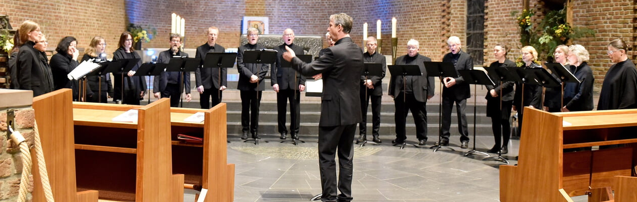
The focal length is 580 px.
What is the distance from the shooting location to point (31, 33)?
5817mm

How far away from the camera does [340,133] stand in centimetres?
424

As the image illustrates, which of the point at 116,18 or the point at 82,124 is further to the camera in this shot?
the point at 116,18

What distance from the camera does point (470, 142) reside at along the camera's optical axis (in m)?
7.91

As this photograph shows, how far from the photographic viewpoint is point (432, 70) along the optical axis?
684cm

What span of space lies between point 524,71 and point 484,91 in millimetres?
4388

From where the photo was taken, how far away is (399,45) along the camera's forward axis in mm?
15246

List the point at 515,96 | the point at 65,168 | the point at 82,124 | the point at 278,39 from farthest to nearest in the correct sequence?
the point at 278,39, the point at 515,96, the point at 82,124, the point at 65,168

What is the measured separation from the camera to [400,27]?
49.6 ft

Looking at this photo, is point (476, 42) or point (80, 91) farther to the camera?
point (476, 42)

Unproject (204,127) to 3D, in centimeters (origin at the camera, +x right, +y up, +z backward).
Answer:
(-69, -16, -355)

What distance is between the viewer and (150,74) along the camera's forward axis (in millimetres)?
6910

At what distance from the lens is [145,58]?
13530mm

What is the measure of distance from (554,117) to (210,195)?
217cm

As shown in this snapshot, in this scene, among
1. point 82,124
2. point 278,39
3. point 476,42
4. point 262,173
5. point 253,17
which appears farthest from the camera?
point 253,17

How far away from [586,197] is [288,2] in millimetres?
13114

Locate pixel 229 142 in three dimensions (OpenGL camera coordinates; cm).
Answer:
(-116, -54, -762)

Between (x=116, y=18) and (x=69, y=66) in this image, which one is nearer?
(x=69, y=66)

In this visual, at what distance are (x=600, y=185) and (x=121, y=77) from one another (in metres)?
5.85

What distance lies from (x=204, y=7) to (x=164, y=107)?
1402 cm

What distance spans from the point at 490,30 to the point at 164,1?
8.80 metres

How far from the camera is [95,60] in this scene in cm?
658

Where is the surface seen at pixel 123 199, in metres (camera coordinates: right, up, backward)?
(-1.21, -0.61, -3.63)
